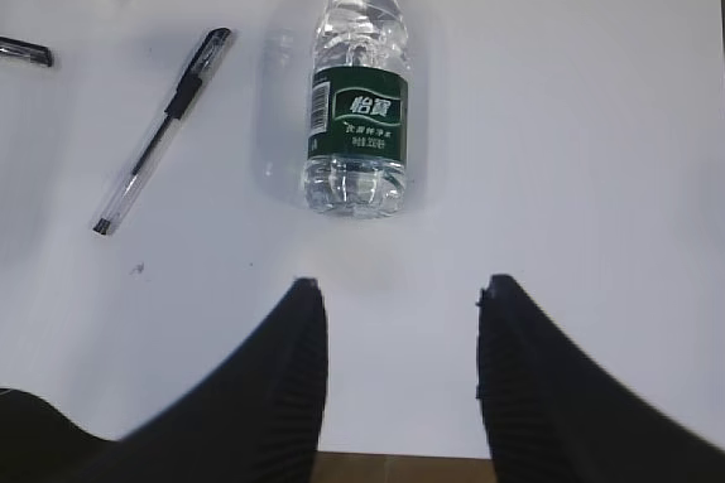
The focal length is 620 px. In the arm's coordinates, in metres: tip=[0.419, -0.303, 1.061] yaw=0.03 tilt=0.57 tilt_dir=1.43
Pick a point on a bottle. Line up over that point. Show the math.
Bottle: pixel (355, 177)
Where the gripper would land: (345, 263)
Error right in the image ≈ 0.003 m
Error up in the image ≈ 0.049 m
Image right, in the arm's axes = (cos(yaw), sin(yaw)) = (cos(0.03), sin(0.03)) = (1.000, 0.030)
Image up, in the arm's axes = (-sin(yaw), cos(yaw)) = (-0.030, 1.000)
Move = error right × image right + error up × image up = 0.003 × (1.000, 0.030) + 0.049 × (-0.030, 1.000) = (0.002, 0.049) m
Goal = tip + move = (0.419, -0.303) + (0.002, 0.049) = (0.421, -0.254) m
Length of the move = √(0.002² + 0.049²) = 0.049 m
Lined up already (within 0.02 m)? 0.049 ≥ 0.02, so no
